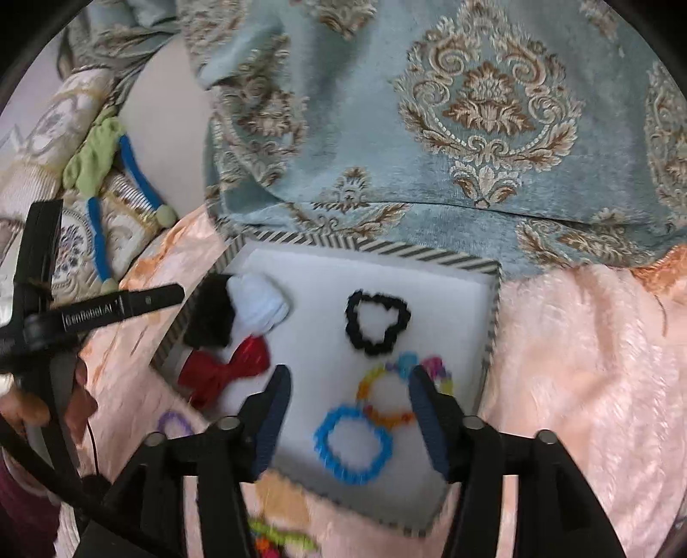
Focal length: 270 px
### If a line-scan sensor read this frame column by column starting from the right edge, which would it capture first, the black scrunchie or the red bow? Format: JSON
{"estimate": "the black scrunchie"}

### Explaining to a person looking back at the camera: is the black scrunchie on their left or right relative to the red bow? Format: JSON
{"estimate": "left"}

